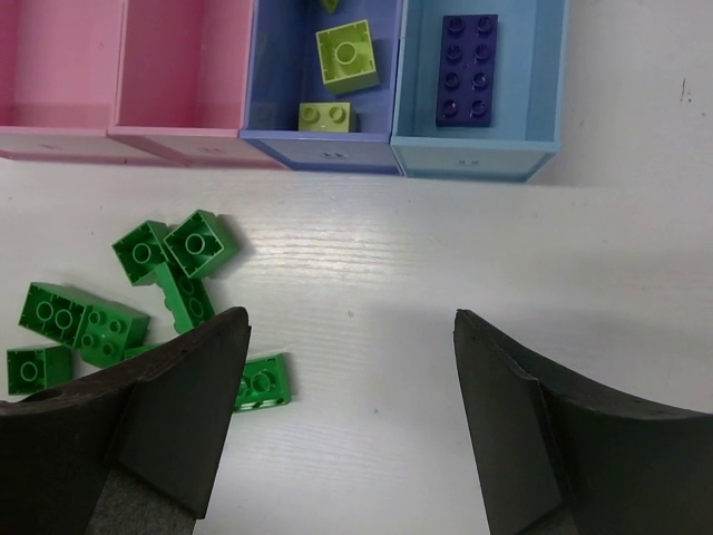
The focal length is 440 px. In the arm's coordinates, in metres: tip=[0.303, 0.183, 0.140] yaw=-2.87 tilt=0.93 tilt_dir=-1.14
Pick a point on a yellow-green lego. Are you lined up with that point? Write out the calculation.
Yellow-green lego: pixel (345, 47)
Going straight down, the gripper lands at: (400, 303)
Gap right in the picture ≈ -0.028 m
Gap up in the picture ≈ 0.150 m
Picture right, in the arm's axes = (cos(yaw), sin(yaw)) = (cos(-2.87), sin(-2.87)) = (-0.963, -0.268)
Picture up, in the arm's axes = (-sin(yaw), cos(yaw)) = (0.268, -0.963)
Move = gap right × picture right + gap up × picture up = -0.028 × (-0.963, -0.268) + 0.150 × (0.268, -0.963) = (0.067, -0.137) m
New position = tip + move = (0.303, 0.183) + (0.067, -0.137) = (0.370, 0.046) m
Length of the move = √(0.067² + (-0.137)²) = 0.153 m
Lined up (within 0.02 m)? 0.153 ≥ 0.02, so no
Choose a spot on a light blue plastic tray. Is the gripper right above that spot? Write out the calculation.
Light blue plastic tray: pixel (506, 151)
Going straight down, the gripper lands at: (400, 303)
Gap right in the picture ≈ 0.057 m
Gap up in the picture ≈ 0.071 m
Picture right, in the arm's axes = (cos(yaw), sin(yaw)) = (cos(-2.87), sin(-2.87)) = (-0.963, -0.268)
Picture up, in the arm's axes = (-sin(yaw), cos(yaw)) = (0.268, -0.963)
Move = gap right × picture right + gap up × picture up = 0.057 × (-0.963, -0.268) + 0.071 × (0.268, -0.963) = (-0.036, -0.084) m
New position = tip + move = (0.303, 0.183) + (-0.036, -0.084) = (0.267, 0.099) m
Length of the move = √((-0.036)² + (-0.084)²) = 0.091 m
Lined up (within 0.02 m)? 0.091 ≥ 0.02, so no
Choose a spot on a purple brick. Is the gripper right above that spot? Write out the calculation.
Purple brick: pixel (466, 78)
Going straight down, the gripper lands at: (400, 303)
Gap right in the picture ≈ 0.041 m
Gap up in the picture ≈ 0.131 m
Picture right, in the arm's axes = (cos(yaw), sin(yaw)) = (cos(-2.87), sin(-2.87)) = (-0.963, -0.268)
Picture up, in the arm's axes = (-sin(yaw), cos(yaw)) = (0.268, -0.963)
Move = gap right × picture right + gap up × picture up = 0.041 × (-0.963, -0.268) + 0.131 × (0.268, -0.963) = (-0.004, -0.137) m
New position = tip + move = (0.303, 0.183) + (-0.004, -0.137) = (0.299, 0.046) m
Length of the move = √((-0.004)² + (-0.137)²) = 0.137 m
Lined up (within 0.02 m)? 0.137 ≥ 0.02, so no
